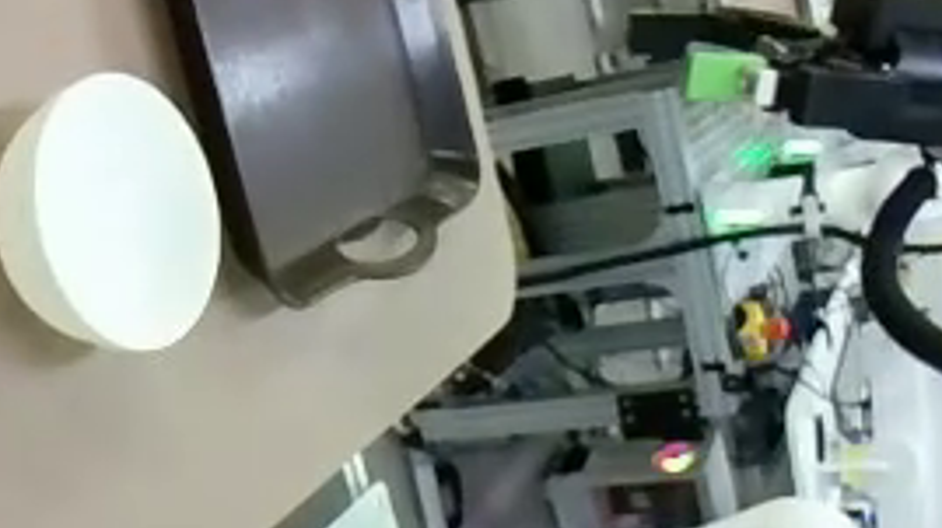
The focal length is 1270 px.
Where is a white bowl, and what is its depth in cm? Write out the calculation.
Location: (103, 194)
Endpoints: (105, 75), (105, 344)
Size in pixels = 344 - 75 = 269 px
Actual size ≈ 12.0 cm
Distance from the camera = focal length * actual size / size in pixels = 1270 * 12.0 / 269 = 56.7 cm
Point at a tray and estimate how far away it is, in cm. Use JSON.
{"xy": [313, 36], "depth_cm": 76.0}
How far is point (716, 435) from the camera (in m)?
2.648
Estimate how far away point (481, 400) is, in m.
2.875
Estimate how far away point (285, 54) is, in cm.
73.8
